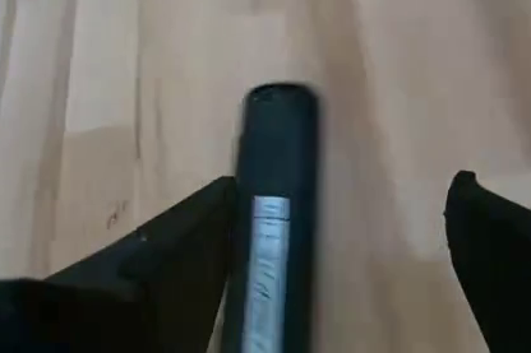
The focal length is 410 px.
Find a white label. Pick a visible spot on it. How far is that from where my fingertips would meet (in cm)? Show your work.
Where the fingertips would meet: pixel (341, 193), depth ~ 10.9 cm
White label: pixel (272, 214), depth ~ 17.4 cm
Ahead = object depth - fingertip depth = 17.4 - 10.9 = 6.5 cm
Right of the fingertips ~ -2.2 cm
Down from the fingertips ~ 2.0 cm
Total distance = sqrt(ahead**2 + right**2 + down**2) = sqrt(6.5**2 + (-2.2)**2 + 2.0**2) = 7.1 cm
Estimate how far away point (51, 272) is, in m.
0.21
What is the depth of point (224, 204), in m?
0.09
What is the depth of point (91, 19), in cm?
26.4
